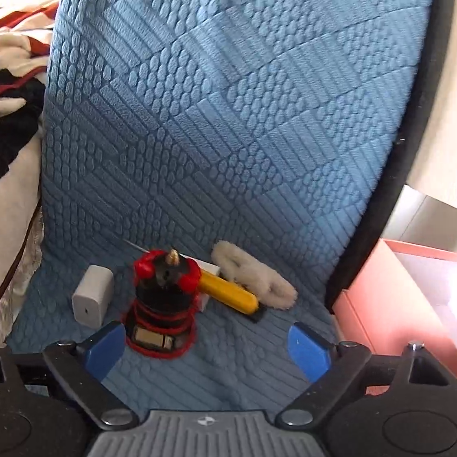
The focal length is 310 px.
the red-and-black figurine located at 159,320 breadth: 5.6 cm
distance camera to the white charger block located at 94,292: 26.4 cm
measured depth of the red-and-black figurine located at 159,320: 26.8 cm
